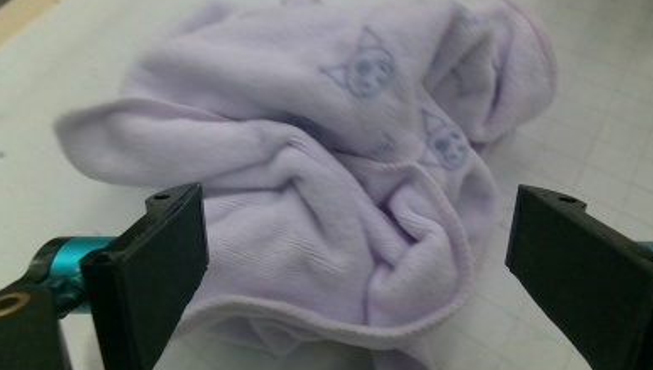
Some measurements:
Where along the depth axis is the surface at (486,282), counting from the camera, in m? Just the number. 0.181
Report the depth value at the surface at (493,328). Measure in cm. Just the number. 17.2
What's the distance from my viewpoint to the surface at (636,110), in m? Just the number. 0.219
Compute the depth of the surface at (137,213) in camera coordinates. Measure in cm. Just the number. 21.0
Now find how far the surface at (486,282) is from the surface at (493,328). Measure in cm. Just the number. 2.1
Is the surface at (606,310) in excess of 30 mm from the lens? yep
